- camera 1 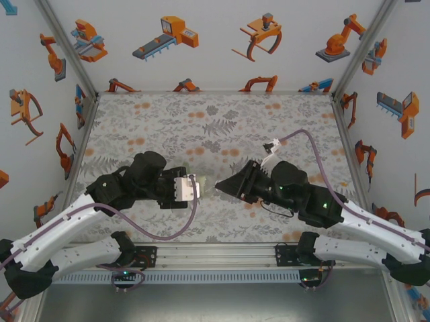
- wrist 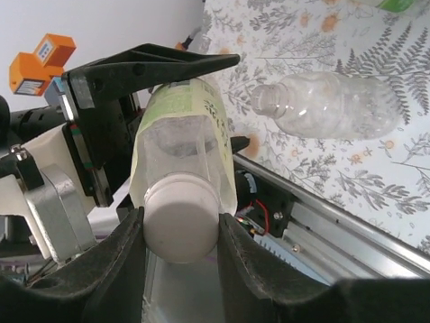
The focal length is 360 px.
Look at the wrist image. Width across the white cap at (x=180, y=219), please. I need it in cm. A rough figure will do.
3 centimetres.

